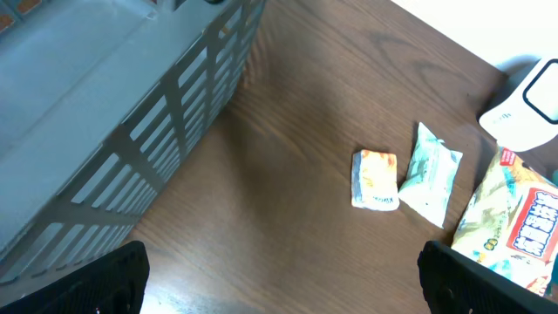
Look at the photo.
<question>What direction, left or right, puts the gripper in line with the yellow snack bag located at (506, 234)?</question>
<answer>right</answer>
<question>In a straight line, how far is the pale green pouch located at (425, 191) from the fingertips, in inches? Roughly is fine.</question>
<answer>13</answer>
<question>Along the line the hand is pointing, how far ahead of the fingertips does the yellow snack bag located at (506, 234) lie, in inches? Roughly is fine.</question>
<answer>8</answer>
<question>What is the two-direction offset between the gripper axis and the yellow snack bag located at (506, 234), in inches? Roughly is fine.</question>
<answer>right: 11; down: 7</answer>
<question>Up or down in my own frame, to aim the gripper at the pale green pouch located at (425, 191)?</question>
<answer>down</answer>
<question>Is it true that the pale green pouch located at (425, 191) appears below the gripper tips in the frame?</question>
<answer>no</answer>
